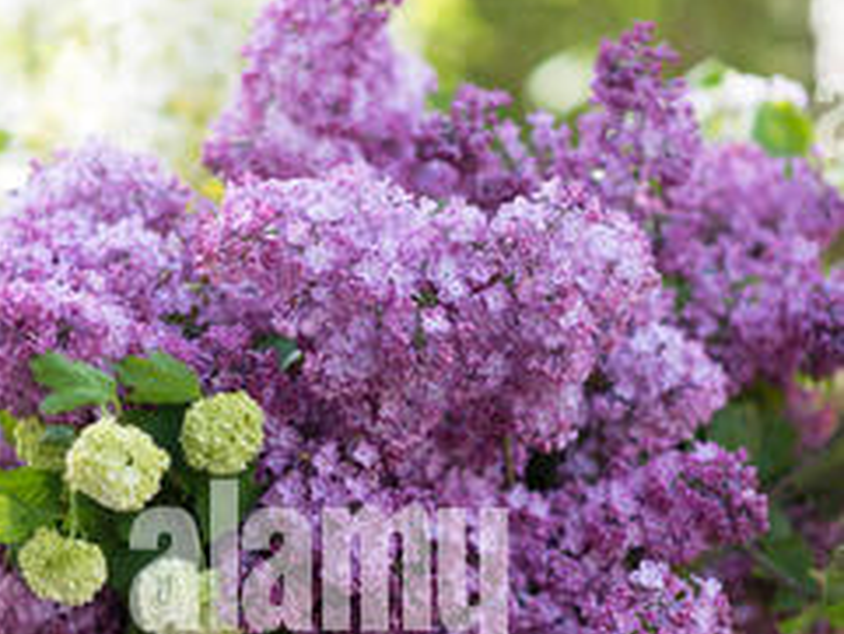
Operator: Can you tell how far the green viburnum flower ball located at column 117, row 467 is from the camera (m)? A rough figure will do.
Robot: 1.3
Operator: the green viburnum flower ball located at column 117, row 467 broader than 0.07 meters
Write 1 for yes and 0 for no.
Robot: 0
